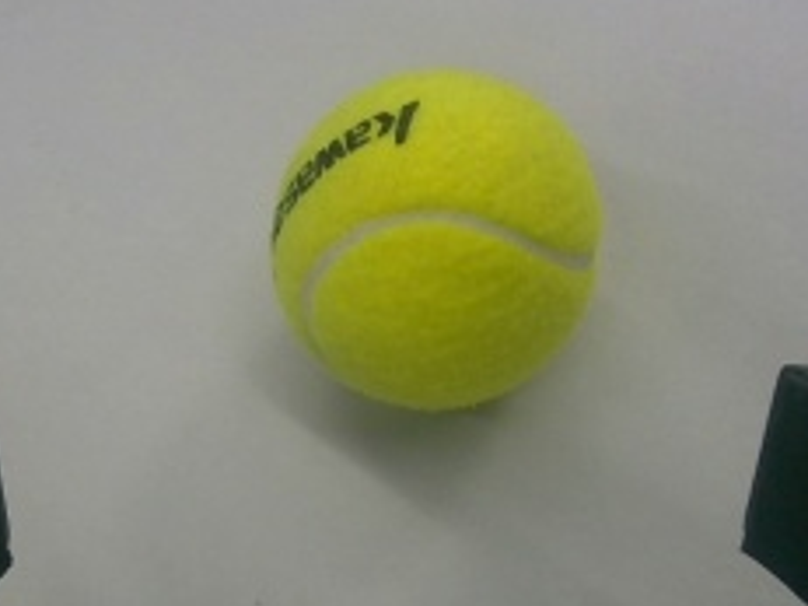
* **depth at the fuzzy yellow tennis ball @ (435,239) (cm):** 12.6
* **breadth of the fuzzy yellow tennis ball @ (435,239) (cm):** 6.1
